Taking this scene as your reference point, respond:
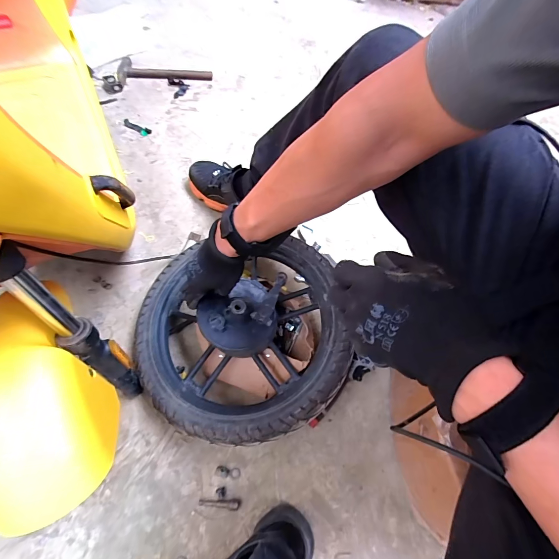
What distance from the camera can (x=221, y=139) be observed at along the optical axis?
86.9 centimetres

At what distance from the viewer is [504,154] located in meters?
0.308

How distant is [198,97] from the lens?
37.21 inches

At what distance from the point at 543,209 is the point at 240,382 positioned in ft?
1.630

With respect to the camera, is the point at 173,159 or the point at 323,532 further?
the point at 173,159

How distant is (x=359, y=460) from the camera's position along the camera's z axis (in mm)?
540

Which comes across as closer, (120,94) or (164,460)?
(164,460)

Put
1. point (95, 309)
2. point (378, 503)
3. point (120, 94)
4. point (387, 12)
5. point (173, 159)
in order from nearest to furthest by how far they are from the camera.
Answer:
point (378, 503) < point (95, 309) < point (173, 159) < point (120, 94) < point (387, 12)

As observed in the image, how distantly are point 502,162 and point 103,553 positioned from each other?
735 millimetres

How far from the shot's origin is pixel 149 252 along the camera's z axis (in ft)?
2.308

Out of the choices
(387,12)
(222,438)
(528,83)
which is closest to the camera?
(528,83)

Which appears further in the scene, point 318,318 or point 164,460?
point 318,318

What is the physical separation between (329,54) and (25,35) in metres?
0.892

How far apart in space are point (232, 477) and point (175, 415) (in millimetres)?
148

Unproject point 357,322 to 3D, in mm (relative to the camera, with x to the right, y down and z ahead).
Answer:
(64, 35, 257)

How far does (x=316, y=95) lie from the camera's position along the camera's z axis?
1.327 feet

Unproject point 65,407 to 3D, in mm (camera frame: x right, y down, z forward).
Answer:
(-252, 150, 371)

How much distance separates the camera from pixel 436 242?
0.347 metres

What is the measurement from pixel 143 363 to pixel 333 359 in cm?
31.3

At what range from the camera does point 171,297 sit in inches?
23.42

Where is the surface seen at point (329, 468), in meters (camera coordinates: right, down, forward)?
(0.085, 0.320, 0.532)

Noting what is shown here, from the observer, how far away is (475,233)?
0.332m

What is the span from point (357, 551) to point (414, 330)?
0.466 metres
